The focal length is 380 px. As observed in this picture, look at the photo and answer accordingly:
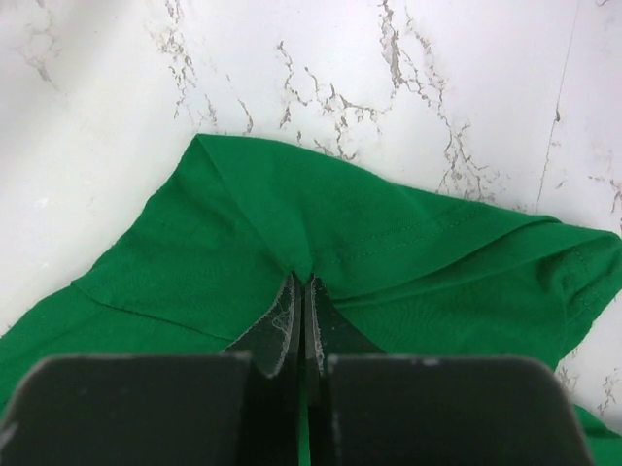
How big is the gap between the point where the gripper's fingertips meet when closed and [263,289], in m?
0.016

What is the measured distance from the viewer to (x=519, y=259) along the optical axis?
0.151 metres

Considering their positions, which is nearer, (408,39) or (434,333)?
(434,333)

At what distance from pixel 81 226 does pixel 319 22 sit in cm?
13.6

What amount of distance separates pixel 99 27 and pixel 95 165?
0.063m

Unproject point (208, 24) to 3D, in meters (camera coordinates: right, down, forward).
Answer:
(-0.045, -0.093, 0.168)

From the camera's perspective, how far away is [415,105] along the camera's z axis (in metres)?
0.169

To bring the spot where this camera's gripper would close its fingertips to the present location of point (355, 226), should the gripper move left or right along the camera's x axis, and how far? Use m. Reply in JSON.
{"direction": "right", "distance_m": 0.021}

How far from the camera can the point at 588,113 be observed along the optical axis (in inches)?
6.84

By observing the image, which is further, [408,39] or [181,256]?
[408,39]

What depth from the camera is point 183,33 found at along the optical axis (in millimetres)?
167

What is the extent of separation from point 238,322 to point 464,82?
145 millimetres

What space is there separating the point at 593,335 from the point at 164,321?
179 mm

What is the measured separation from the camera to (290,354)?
77 millimetres

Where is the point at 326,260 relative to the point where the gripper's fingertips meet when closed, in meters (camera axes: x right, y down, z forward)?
(0.009, -0.010, 0.004)

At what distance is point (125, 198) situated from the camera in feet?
0.514

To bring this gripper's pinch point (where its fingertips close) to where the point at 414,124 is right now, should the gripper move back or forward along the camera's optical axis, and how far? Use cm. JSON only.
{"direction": "forward", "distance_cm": 1.9}

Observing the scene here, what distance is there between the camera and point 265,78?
0.167 metres

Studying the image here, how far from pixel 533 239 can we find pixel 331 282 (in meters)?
0.083

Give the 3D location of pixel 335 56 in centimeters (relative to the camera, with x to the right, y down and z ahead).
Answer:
(1.2, -8.0, 17.0)

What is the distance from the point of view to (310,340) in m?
0.088

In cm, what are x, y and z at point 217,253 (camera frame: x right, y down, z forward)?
(-3.6, 0.8, 15.1)

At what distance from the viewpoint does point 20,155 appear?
15.6 centimetres

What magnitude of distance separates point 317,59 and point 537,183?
0.113 metres
